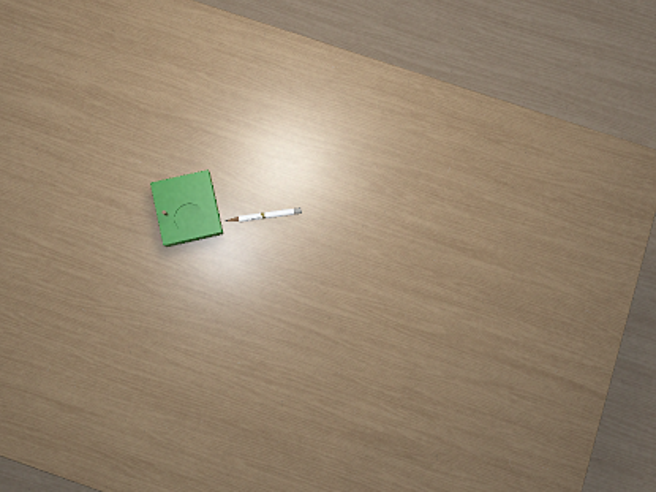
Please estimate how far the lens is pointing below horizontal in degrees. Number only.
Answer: 84
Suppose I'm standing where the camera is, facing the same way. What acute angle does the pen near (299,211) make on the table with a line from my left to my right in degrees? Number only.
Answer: 8
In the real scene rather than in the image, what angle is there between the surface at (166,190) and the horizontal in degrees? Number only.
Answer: 0
